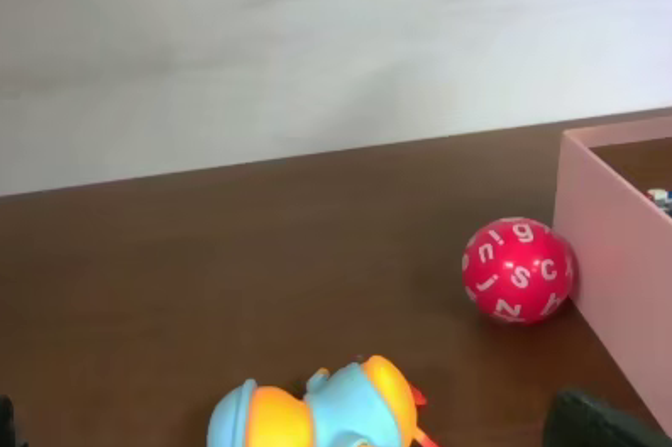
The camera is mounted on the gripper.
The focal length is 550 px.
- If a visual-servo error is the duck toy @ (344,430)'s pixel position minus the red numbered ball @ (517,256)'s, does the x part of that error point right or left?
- left
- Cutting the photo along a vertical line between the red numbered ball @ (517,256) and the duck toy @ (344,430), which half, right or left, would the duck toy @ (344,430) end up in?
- left
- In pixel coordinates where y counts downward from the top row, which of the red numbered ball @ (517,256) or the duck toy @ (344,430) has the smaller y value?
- the red numbered ball
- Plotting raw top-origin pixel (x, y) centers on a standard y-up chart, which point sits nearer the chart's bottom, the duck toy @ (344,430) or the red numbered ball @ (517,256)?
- the red numbered ball
